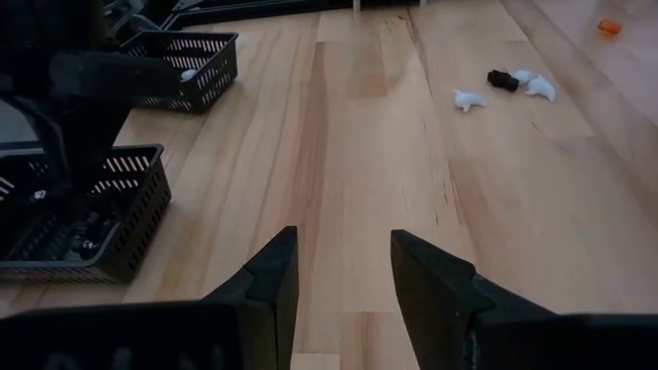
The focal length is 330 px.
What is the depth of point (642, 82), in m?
0.34
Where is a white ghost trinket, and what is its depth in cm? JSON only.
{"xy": [467, 99], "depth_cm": 34.4}
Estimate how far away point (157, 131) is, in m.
0.38
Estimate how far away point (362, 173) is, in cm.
30.0
